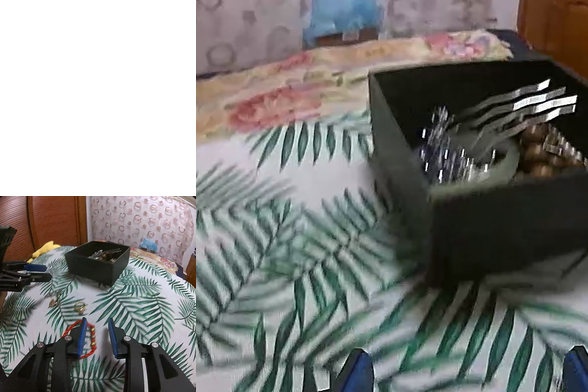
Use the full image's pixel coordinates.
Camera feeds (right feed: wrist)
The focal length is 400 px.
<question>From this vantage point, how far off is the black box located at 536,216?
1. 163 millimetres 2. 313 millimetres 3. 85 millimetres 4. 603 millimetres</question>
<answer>1.</answer>
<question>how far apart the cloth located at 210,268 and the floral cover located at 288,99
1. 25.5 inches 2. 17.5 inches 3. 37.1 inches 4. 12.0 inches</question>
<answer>3.</answer>
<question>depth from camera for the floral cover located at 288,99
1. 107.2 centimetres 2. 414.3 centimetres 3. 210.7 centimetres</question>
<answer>1.</answer>
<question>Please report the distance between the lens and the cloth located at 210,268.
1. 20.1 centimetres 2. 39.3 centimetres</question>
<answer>1.</answer>
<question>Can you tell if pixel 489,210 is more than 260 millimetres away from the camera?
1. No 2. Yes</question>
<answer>1.</answer>
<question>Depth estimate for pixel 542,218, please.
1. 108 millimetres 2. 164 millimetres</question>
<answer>2.</answer>
